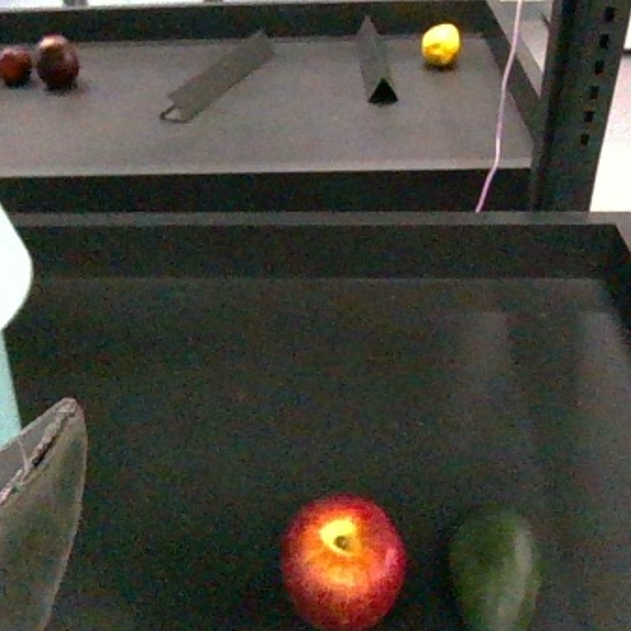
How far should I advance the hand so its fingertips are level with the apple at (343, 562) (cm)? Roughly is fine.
23 cm

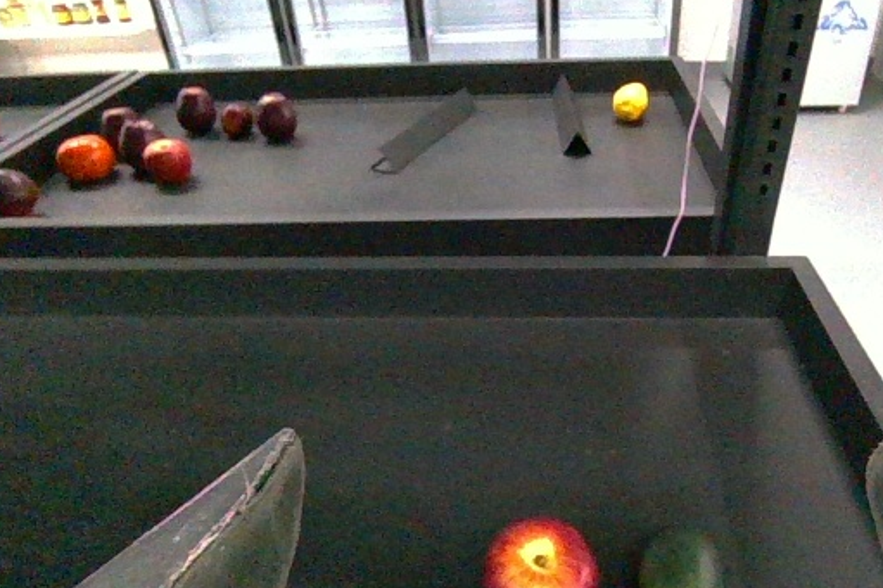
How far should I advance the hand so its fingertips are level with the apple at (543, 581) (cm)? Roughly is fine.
23 cm

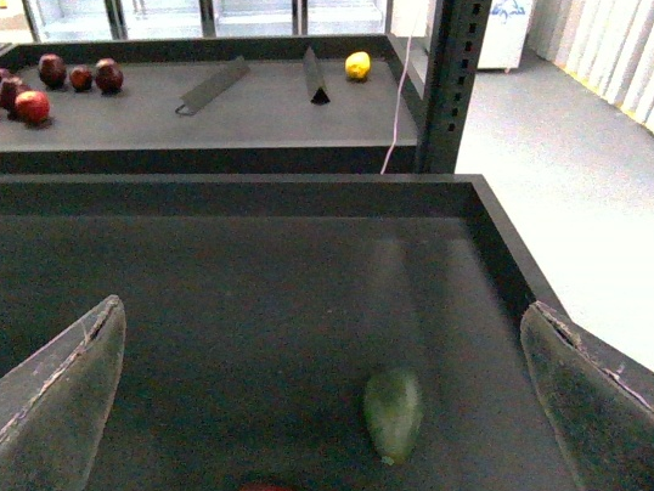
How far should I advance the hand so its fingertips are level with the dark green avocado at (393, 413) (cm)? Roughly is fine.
23 cm

